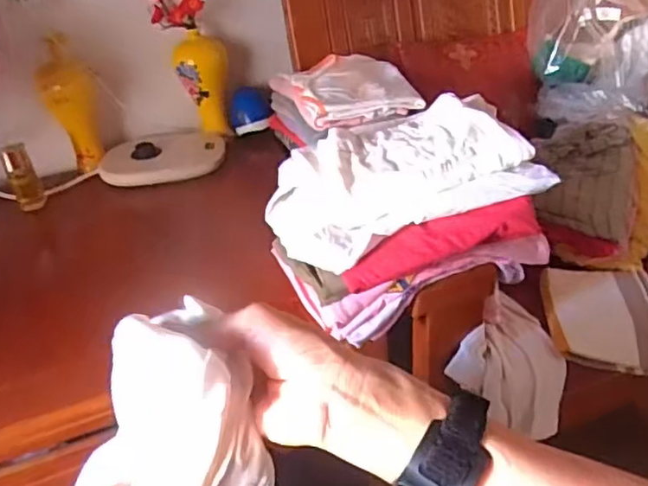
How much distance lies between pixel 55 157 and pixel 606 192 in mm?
1055

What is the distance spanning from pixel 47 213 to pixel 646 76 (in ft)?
3.66

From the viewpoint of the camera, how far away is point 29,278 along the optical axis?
108.8cm

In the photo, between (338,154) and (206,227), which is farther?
(206,227)

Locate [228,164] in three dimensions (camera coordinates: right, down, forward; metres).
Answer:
(-0.186, -0.153, 1.236)

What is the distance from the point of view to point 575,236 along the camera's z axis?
3.371 ft

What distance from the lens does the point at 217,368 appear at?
344 mm

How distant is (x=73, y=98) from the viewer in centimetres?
113.5

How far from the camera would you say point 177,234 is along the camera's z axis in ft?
4.01

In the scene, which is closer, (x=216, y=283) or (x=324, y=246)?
(x=324, y=246)

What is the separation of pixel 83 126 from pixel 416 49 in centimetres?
63.0

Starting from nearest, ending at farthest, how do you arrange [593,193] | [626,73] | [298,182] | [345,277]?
1. [345,277]
2. [298,182]
3. [593,193]
4. [626,73]

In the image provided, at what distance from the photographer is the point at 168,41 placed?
47.10 inches

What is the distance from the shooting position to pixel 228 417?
0.36 meters

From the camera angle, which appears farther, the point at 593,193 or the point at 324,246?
the point at 593,193

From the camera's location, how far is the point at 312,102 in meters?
0.92

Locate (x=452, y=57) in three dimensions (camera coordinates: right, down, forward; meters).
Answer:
(0.248, -0.359, 1.197)

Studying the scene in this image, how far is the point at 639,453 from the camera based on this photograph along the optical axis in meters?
1.21

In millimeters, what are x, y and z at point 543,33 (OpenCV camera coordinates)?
(393, -375, 1098)

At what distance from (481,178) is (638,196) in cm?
43.8

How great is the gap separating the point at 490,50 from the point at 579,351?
2.084 feet

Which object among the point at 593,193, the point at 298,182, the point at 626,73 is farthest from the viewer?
the point at 626,73

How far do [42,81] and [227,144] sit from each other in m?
0.33
